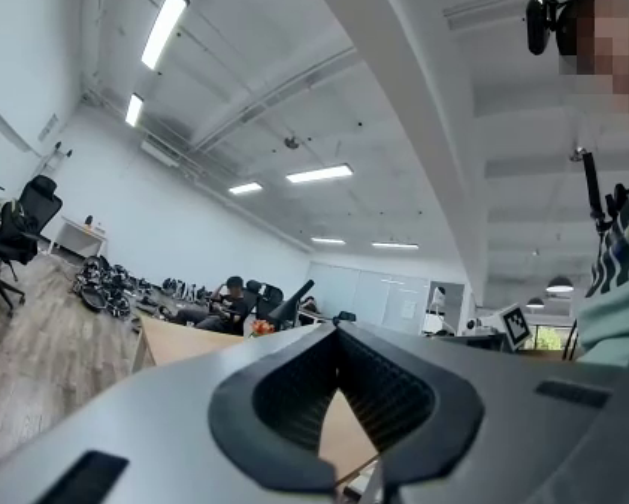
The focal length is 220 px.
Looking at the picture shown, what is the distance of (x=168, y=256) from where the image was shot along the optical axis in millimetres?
5221

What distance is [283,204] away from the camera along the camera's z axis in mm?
7048

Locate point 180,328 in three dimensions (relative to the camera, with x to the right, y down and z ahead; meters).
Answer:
(-0.795, 0.473, 1.257)

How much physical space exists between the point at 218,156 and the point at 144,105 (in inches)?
83.81

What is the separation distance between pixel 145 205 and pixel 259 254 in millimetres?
3523

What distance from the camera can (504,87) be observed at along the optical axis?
1.559m

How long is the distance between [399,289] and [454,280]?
57.96 inches

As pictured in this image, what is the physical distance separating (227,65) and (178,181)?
376.8 centimetres

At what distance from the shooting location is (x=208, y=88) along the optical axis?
9.131 ft

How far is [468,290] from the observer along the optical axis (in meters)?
4.915

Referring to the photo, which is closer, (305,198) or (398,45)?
(398,45)

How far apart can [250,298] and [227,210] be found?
4039mm

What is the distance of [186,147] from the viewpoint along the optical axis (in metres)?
4.610

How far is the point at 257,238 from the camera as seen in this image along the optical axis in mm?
7035

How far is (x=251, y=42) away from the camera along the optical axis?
6.170 ft

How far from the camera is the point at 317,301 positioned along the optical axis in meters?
7.262

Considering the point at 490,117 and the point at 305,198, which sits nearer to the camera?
the point at 490,117

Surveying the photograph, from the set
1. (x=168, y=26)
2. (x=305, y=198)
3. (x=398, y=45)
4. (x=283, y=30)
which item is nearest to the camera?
(x=398, y=45)

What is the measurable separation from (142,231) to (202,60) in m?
4.108

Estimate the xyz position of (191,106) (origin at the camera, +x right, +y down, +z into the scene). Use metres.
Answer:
(-2.285, -2.513, 3.299)

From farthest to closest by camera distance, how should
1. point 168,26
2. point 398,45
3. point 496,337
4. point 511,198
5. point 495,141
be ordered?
point 511,198 → point 495,141 → point 168,26 → point 398,45 → point 496,337

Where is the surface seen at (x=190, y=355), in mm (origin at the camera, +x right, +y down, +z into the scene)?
(-574, 494, 979)

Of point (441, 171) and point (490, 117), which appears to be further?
point (490, 117)
